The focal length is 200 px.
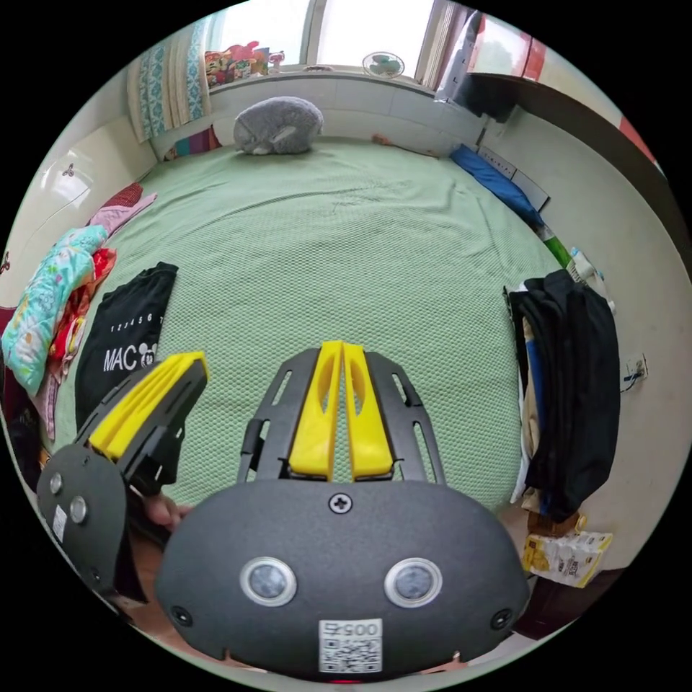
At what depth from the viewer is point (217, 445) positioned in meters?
0.222

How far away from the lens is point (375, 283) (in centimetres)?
33.1

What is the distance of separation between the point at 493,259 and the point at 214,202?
0.778 m

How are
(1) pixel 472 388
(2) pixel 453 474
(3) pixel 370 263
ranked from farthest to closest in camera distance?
(3) pixel 370 263 → (1) pixel 472 388 → (2) pixel 453 474

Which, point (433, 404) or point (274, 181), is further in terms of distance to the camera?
point (274, 181)

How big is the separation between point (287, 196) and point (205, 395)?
50.3cm

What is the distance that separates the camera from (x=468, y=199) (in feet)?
1.849

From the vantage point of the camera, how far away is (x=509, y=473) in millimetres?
229

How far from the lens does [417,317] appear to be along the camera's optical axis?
0.312m

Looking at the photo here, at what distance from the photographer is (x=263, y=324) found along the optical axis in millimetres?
288

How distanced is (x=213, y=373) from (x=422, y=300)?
0.354m

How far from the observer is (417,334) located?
300 millimetres

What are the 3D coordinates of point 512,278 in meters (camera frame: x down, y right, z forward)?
(-0.184, 0.419, 0.393)

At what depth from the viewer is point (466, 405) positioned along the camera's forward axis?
0.874 feet

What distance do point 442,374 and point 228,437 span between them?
0.318 metres

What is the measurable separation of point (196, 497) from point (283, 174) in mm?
861

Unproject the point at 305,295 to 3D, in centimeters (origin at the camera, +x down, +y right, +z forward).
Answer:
(-9.0, -6.7, 31.2)

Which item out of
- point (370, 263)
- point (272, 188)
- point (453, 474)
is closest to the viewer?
point (453, 474)

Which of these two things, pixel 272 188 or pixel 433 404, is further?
pixel 272 188

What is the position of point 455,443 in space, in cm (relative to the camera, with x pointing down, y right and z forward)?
(13.1, 15.4, 24.6)

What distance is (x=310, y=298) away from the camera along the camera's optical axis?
310 millimetres

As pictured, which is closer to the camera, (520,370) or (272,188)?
(520,370)

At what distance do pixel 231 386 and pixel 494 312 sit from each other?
1.572 feet
